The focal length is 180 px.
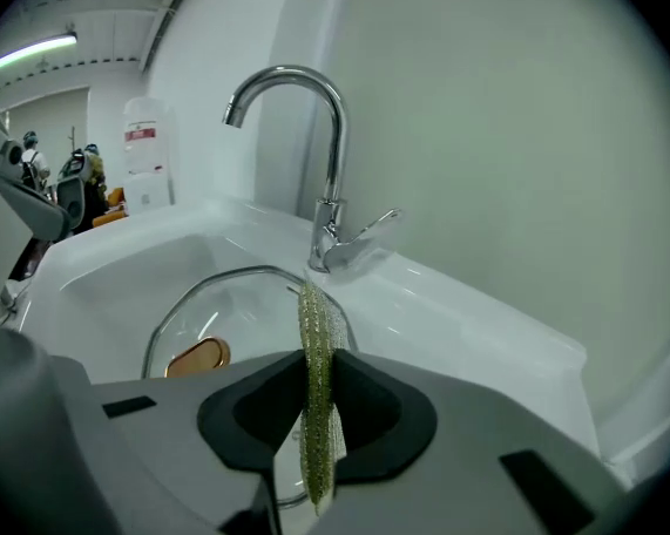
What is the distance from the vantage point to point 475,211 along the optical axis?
0.967 feet

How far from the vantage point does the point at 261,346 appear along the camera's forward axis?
0.936 feet

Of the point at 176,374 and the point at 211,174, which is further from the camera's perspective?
the point at 211,174

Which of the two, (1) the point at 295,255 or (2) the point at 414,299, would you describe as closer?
(2) the point at 414,299

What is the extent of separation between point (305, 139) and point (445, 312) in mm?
520

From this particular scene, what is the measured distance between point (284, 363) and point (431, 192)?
38.9 centimetres

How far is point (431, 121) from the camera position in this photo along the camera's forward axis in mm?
273

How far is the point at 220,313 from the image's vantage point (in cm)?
31.7

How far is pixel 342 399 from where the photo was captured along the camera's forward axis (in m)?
0.091

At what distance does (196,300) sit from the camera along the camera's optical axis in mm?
317

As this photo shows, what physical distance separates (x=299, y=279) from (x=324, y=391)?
17.1 cm

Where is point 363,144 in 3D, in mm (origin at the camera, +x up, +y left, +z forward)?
(282, -69, 360)

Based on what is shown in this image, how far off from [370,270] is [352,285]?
47 mm

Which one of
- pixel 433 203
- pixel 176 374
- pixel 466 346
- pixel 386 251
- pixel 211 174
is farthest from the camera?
pixel 211 174

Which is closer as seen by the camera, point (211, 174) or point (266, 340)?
point (266, 340)

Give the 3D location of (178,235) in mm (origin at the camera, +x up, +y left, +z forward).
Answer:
(72, 350, 313)

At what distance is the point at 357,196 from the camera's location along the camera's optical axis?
0.413 meters

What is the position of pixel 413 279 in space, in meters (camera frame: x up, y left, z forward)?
(-0.019, -0.121, 0.265)

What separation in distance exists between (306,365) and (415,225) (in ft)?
1.203

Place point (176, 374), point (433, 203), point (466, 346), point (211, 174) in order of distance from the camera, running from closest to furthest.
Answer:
point (176, 374)
point (466, 346)
point (433, 203)
point (211, 174)

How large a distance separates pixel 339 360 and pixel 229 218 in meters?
0.458

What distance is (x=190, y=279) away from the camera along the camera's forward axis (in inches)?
13.02

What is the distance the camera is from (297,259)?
29.6 centimetres
